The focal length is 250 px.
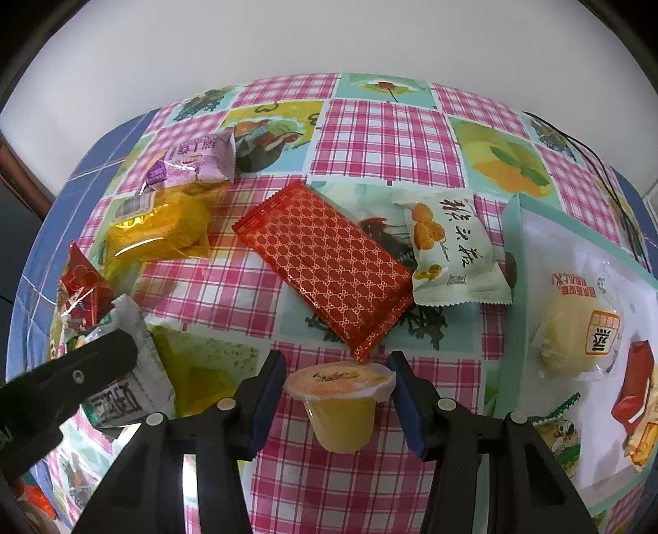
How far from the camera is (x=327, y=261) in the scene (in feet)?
0.463

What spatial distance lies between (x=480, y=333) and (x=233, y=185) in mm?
206

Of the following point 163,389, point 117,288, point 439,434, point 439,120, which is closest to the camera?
point 439,434

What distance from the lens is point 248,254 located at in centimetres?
15.8

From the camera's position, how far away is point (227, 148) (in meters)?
0.166

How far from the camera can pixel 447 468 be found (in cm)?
4.7

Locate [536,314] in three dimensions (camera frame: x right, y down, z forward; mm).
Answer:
(119, 15, 113)

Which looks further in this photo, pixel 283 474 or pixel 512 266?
pixel 512 266

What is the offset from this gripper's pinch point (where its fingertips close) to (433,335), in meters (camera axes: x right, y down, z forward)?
(0.055, -0.011, 0.004)

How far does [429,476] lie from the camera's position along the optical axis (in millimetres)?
103

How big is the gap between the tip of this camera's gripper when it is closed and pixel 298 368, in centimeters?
2.1

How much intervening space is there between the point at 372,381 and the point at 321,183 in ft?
0.463

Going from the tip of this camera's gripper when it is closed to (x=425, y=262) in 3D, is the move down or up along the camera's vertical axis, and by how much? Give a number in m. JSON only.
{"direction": "up", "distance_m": 0.051}

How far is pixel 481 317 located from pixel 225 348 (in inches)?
6.06

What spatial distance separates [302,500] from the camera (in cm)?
10.2

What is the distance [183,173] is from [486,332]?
9.33 inches

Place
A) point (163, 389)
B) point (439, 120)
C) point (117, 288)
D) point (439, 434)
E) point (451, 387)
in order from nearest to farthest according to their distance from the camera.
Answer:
point (439, 434)
point (163, 389)
point (451, 387)
point (117, 288)
point (439, 120)

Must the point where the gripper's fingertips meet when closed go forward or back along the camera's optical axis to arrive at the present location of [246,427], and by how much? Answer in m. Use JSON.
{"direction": "back", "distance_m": 0.064}

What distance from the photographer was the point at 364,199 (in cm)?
16.8

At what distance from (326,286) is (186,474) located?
14.9 centimetres

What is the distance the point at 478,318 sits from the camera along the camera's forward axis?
0.441ft

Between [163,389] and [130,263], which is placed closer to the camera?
[163,389]

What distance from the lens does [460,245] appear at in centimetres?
13.0

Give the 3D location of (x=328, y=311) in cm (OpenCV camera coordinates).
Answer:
(-0.3, 1.1, 13.0)

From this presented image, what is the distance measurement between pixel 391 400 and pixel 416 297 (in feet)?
0.182

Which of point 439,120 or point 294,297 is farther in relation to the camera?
point 439,120

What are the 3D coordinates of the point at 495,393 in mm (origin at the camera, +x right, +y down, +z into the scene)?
(95, 61, 117)
